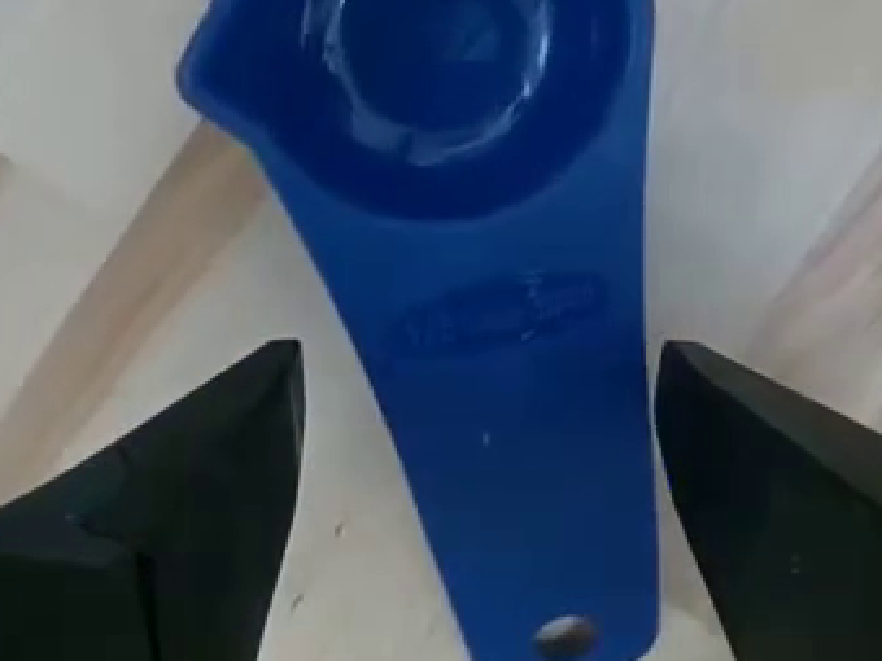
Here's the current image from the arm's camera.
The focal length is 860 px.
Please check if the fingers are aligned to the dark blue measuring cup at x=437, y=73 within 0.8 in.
no
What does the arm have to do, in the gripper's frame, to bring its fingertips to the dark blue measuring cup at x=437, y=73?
left: 0.3 in, up: 1.4 in, forward: 0.9 in
